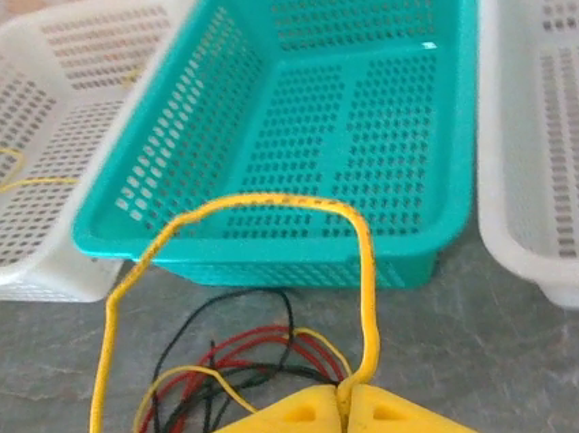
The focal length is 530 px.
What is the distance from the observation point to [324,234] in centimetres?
43.2

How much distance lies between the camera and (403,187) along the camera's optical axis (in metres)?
0.428

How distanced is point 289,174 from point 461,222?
0.232 metres

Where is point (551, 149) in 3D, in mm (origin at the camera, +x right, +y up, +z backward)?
(205, 53, -397)

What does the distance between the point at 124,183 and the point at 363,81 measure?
255 mm

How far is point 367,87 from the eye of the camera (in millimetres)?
519

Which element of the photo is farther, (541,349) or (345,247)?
(541,349)

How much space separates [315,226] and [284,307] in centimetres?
7.1

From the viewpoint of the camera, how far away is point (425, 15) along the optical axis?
51.0cm

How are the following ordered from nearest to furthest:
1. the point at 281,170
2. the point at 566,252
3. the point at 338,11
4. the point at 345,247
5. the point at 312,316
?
1. the point at 345,247
2. the point at 566,252
3. the point at 312,316
4. the point at 281,170
5. the point at 338,11

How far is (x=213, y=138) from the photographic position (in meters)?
0.498

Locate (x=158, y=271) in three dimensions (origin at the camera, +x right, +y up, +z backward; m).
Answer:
(-0.110, -0.047, -0.469)

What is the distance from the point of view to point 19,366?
45.8cm

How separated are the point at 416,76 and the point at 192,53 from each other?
0.687ft

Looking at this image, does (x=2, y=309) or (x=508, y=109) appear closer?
(x=508, y=109)

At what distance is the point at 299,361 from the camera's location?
0.373 meters

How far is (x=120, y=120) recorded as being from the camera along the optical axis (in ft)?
1.423
